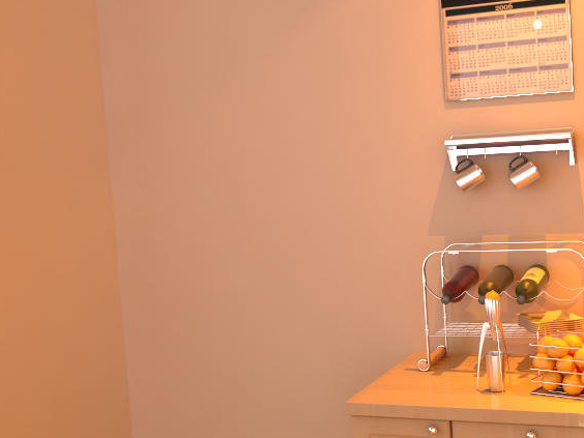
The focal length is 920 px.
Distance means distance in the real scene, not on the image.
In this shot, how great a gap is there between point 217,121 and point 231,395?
1.02 meters

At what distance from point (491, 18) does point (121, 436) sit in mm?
2100

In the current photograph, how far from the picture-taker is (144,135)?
3533 mm

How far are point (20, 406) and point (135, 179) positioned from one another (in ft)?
3.05

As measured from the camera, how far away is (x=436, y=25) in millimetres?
2992

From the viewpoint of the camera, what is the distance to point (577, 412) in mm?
2295

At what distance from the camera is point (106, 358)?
356 cm

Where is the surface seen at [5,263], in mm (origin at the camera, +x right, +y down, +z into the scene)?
(-933, 146, 3114)

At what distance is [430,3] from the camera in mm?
2993

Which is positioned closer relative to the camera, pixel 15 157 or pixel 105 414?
pixel 15 157

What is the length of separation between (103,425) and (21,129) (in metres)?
1.14

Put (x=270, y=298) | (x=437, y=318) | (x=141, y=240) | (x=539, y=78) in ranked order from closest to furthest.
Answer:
(x=539, y=78)
(x=437, y=318)
(x=270, y=298)
(x=141, y=240)

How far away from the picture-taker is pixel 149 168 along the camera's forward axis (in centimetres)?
354

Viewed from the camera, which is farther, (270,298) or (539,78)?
(270,298)

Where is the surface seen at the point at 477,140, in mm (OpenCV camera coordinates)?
(594, -252, 2896)

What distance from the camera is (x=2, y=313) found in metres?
3.10

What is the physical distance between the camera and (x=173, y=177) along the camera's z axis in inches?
138

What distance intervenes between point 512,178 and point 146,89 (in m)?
1.45

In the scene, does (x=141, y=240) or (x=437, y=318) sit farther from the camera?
(x=141, y=240)

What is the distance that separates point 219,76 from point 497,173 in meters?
1.09

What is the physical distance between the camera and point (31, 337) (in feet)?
10.5

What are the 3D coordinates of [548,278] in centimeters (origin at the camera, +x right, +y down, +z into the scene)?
(81, 19, 286)

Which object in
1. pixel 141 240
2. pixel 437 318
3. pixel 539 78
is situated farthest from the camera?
pixel 141 240
